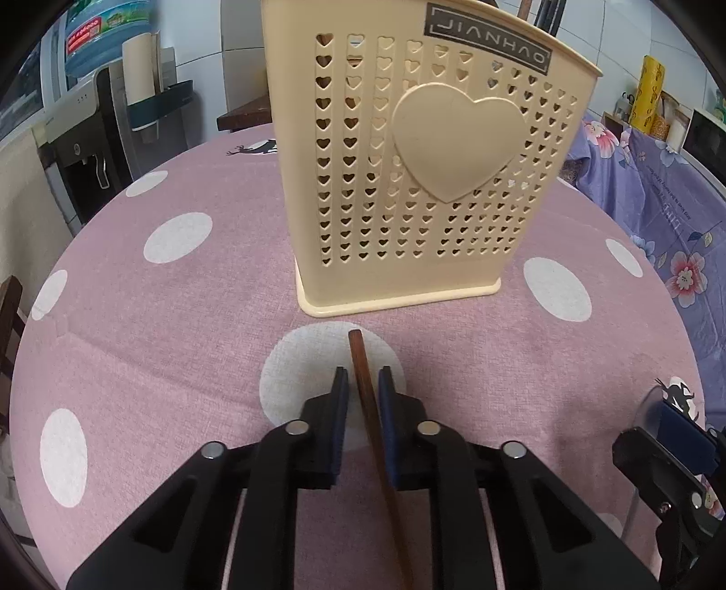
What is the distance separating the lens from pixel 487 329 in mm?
152

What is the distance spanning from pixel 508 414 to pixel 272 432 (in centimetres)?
11.2

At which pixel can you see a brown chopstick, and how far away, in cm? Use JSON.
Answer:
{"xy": [363, 376], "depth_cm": 12.7}

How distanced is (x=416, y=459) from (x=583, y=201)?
450 millimetres

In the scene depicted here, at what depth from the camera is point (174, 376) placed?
121mm

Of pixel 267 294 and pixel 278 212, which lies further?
pixel 278 212

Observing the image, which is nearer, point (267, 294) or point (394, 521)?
point (394, 521)

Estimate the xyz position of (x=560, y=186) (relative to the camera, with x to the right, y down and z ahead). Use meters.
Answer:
(0.307, -0.183, 0.325)

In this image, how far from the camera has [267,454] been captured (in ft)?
0.21

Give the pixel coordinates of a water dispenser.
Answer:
(90, 149)

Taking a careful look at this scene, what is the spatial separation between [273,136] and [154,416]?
0.40 m

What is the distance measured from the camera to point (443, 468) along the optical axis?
0.06 m

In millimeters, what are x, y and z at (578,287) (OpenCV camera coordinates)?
(181, -14, 183)

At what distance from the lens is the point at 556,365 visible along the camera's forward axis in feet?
0.45

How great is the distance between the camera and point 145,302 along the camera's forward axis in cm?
14.9

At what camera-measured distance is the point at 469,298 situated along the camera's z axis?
0.547 ft

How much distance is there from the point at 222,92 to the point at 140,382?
733mm

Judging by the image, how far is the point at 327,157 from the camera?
83 millimetres

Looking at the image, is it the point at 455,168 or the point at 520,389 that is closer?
the point at 455,168
